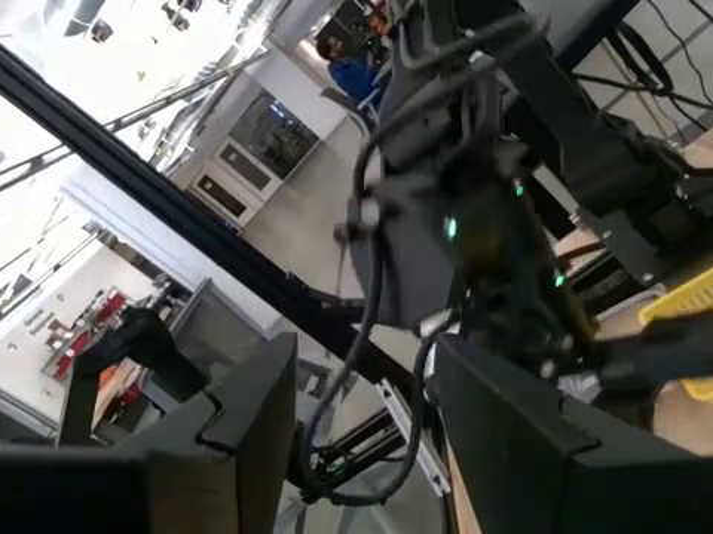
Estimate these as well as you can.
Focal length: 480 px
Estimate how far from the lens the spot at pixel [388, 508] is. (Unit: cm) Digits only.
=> 184.6
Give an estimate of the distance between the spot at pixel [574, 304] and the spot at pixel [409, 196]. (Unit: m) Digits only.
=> 0.124
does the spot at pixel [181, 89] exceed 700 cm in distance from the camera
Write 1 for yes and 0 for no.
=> 0
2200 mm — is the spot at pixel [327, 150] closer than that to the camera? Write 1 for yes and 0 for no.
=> 0
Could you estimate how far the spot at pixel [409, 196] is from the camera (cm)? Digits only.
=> 25.2
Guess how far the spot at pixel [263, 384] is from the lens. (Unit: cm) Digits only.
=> 7.7
